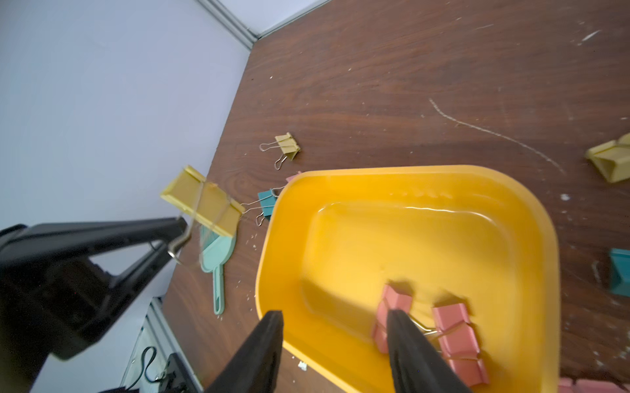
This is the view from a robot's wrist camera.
Question: how far the box at (409, 238) from gripper fingers
(Unit: mm) Roughly is fine. Digits only.
Answer: 159

Question: Relative to my gripper, is the pink clip at (392, 303) on the left or the right?
Answer: right

Question: Looking at the image, is the teal dustpan at (218, 252) situated on the gripper's left or right?
Answer: left

Question: If the gripper moves 40mm in the direction it points, is it still short of the pink clip at (392, 303), or not? Reply YES or NO.
Answer: YES.

Question: What is the depth gap between the gripper fingertips and the teal dustpan at (218, 252), along the approach direction only (mm)? Roughly is fine. Digits only.
Answer: 286

